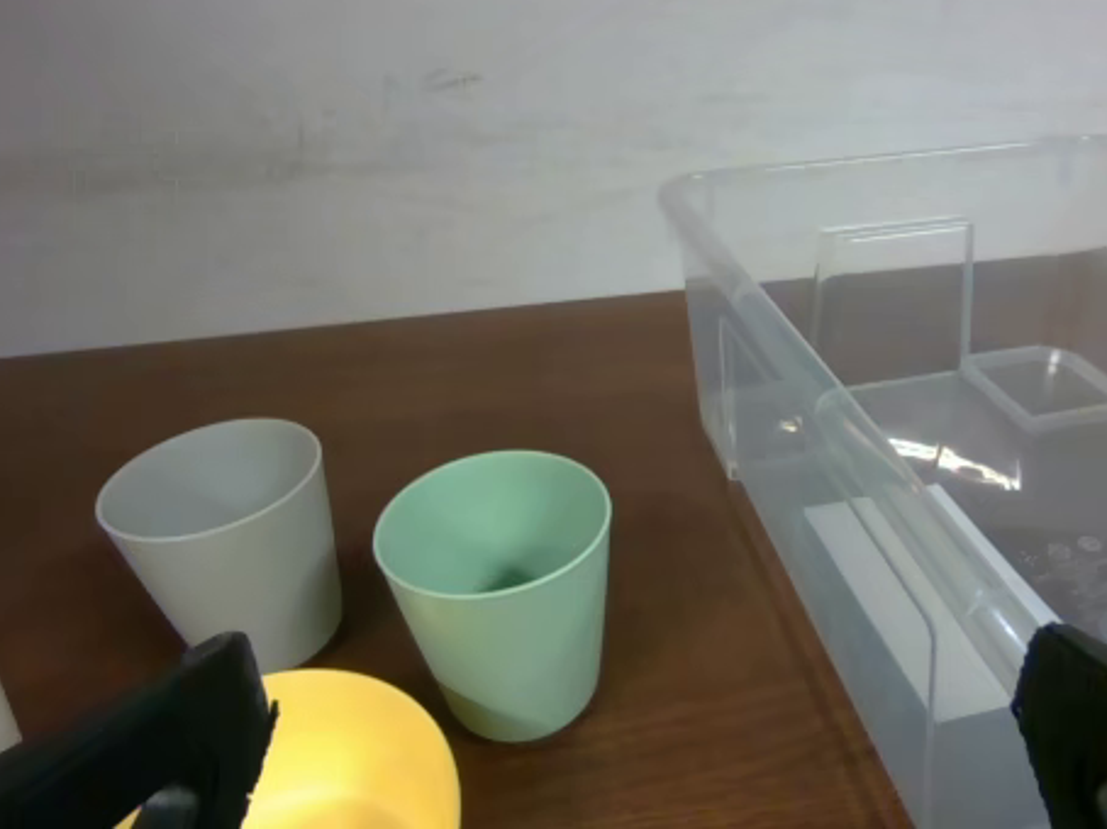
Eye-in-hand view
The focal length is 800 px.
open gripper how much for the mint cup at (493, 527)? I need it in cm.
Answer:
6.6 cm.
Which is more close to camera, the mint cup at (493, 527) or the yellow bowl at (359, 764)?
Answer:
The yellow bowl.
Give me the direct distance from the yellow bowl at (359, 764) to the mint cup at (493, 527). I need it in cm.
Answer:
9.2 cm.
